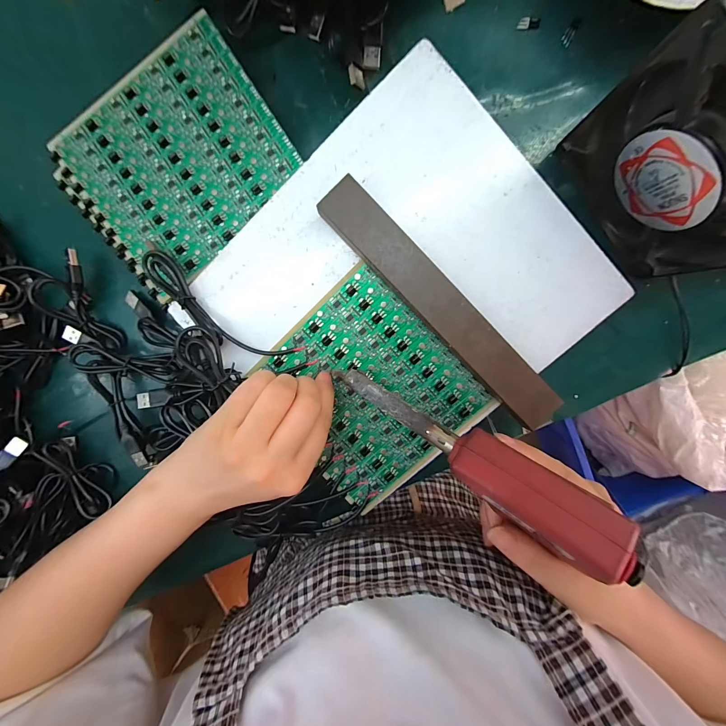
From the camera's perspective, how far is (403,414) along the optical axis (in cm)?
19.2

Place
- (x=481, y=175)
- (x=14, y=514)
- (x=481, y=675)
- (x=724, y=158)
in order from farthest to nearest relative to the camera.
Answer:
(x=14, y=514) → (x=481, y=175) → (x=481, y=675) → (x=724, y=158)

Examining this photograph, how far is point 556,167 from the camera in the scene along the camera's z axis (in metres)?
0.245

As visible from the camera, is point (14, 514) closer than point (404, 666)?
No

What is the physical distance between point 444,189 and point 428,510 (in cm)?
29.4

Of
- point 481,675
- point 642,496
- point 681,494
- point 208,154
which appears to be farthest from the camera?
point 642,496

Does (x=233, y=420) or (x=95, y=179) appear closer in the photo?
(x=233, y=420)

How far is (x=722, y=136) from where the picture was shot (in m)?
0.153

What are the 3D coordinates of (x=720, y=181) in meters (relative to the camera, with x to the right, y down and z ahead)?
(0.179, -0.090, 0.159)

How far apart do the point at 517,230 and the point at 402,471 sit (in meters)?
0.191

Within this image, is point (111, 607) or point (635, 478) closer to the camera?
point (111, 607)

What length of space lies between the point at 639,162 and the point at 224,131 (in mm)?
276

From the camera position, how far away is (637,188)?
0.659 ft

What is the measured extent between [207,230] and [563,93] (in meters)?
0.284

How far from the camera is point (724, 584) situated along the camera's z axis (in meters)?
0.672

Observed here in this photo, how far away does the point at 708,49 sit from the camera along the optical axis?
0.138 metres

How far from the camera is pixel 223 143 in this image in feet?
0.781

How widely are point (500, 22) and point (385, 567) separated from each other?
0.389 metres

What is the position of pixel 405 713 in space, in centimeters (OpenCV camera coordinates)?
(2.2, 18.4, 16.8)

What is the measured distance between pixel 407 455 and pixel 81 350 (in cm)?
28.0

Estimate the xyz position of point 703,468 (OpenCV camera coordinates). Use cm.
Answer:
(65.1, 20.2, 61.1)

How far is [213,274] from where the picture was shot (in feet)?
0.774

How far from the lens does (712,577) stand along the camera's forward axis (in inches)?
26.74
